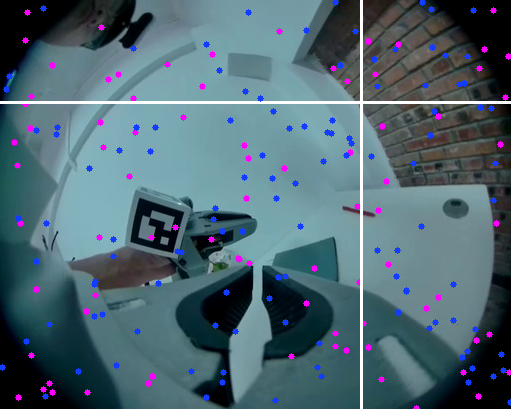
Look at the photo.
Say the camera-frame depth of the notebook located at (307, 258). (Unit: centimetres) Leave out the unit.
31.5
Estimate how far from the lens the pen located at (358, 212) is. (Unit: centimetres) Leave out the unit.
32.1
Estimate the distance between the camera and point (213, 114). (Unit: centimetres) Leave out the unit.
48.3
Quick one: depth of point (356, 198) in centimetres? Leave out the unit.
39.3
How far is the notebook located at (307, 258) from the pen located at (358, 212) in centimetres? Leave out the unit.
22.7
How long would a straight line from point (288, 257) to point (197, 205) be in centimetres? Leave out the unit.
41.3
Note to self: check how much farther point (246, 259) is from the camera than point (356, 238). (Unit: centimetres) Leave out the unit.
25.7
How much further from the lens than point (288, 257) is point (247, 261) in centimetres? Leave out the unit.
13.9
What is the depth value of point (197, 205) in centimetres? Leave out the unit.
48.5
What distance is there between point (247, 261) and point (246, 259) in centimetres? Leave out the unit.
0.9
